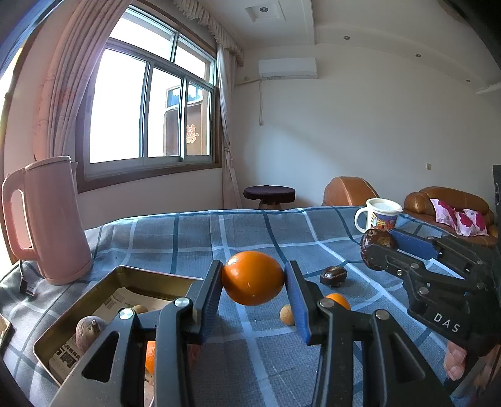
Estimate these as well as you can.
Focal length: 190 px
Question: camera to the small tan fruit seen at (286, 312) distance pls
Report lengths in cm. No need to be exact.
Answer: It's 20 cm away.

Question: Estimate the orange seen at (253, 276)'s real width, not how big it looks in the image. Report lengths in cm. No need to be exact.
Answer: The orange seen at (253, 276): about 3 cm.

Question: Which is more close to camera, the orange seen at (253, 276) or the stool seen at (270, 195)?
Answer: The orange is in front.

Question: Estimate how far from the lens the brown fruit seen at (383, 238) is. Report lengths in cm. No need to be exact.
Answer: Approximately 14 cm.

